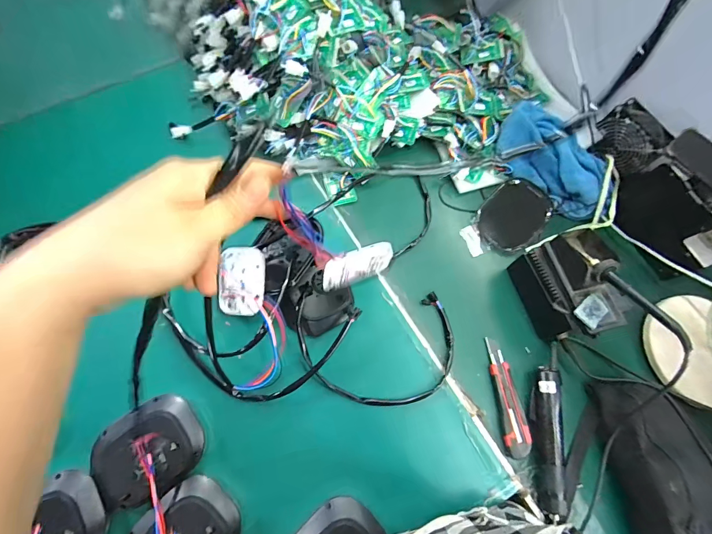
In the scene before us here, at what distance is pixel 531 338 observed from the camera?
1.984ft

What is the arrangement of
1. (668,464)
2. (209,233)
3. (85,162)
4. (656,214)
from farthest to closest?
(85,162) → (656,214) → (668,464) → (209,233)

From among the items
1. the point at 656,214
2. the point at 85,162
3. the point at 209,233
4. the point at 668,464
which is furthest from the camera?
the point at 85,162

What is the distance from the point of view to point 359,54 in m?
0.67

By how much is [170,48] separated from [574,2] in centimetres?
86.6

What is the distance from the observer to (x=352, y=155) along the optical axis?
66.5cm

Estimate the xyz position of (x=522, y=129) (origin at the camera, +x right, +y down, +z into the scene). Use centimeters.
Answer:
(31.0, -25.6, 65.7)

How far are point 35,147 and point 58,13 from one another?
0.26 m

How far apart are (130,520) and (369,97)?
750 millimetres

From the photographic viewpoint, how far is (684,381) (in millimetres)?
602

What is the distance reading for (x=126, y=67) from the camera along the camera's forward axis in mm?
797

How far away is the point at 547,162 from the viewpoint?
2.161 ft

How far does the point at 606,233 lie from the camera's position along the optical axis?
2.239 ft

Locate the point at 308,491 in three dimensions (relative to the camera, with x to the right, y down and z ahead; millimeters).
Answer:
(-72, 338, 533)

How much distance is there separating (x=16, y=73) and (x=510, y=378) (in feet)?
3.43

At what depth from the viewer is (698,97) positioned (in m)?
0.75

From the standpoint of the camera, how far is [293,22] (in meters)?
0.60

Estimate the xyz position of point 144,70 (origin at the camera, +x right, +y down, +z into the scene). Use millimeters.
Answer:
(-490, -456, 821)

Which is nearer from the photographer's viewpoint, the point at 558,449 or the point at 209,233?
the point at 209,233

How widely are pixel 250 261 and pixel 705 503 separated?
0.71m

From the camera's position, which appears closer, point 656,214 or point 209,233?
point 209,233

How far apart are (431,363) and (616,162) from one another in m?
0.56

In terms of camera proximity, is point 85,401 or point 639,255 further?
point 639,255
